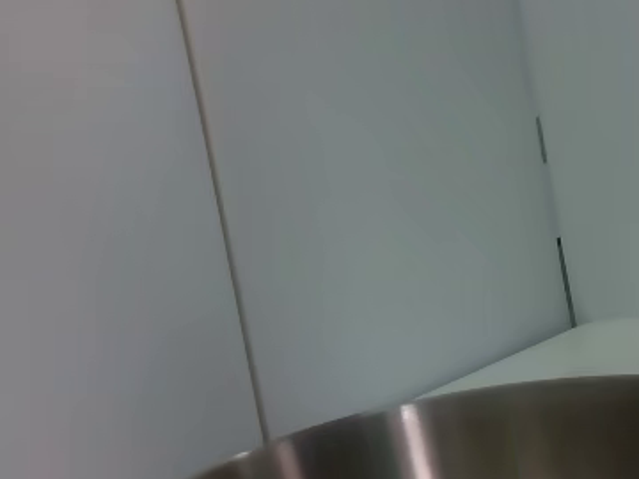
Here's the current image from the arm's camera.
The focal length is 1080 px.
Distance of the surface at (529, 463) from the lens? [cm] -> Somewhere near 38.9 cm.
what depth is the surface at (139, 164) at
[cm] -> Depth: 71.2 cm.
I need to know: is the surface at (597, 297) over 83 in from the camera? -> No
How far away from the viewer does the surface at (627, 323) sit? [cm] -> 97.4 cm, roughly.
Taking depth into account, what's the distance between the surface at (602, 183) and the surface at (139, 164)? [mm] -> 462 mm
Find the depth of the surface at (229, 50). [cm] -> The camera is 77.0 cm from the surface at (229, 50).
